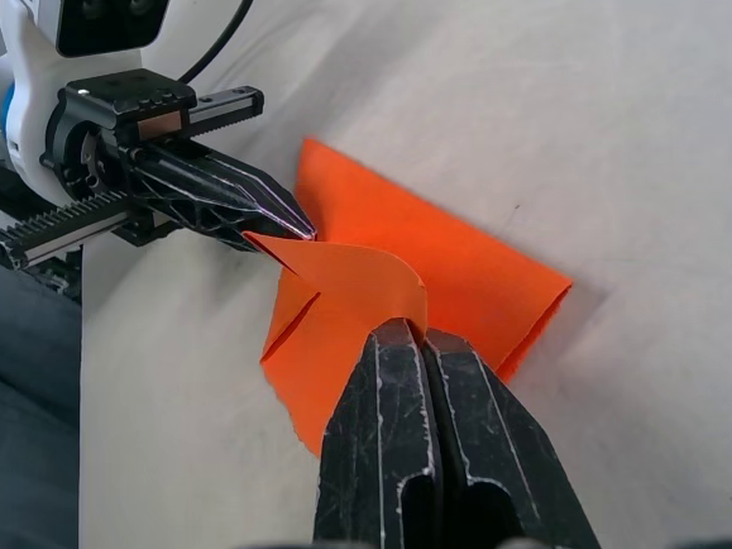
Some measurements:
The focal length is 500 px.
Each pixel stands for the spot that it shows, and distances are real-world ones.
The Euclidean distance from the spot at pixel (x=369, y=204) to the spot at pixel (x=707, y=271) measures 96 millimeters.
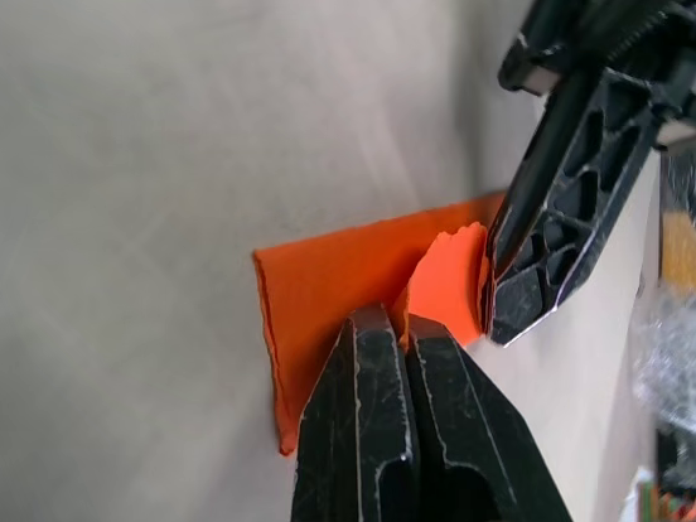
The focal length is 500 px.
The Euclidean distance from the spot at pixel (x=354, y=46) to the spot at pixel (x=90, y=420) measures 86 millimeters.
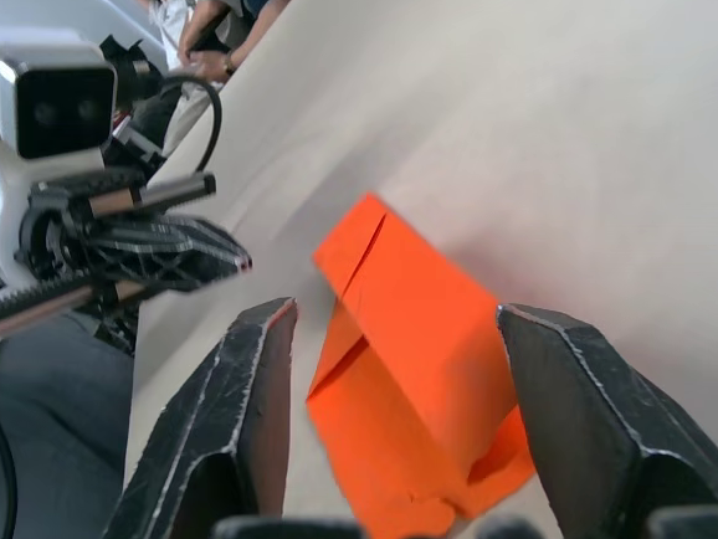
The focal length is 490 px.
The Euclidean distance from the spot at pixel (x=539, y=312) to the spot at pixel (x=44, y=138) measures 196 millimeters.
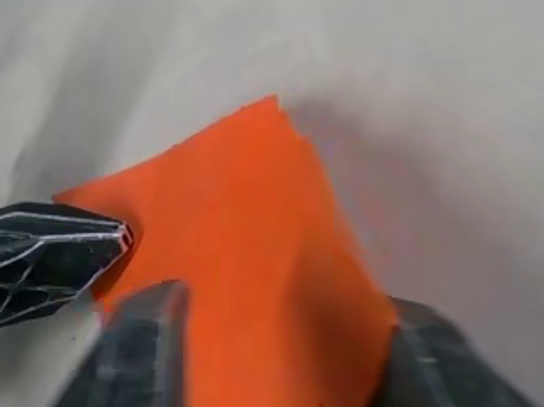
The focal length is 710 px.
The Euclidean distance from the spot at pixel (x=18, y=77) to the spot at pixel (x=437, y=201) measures 187 millimeters.
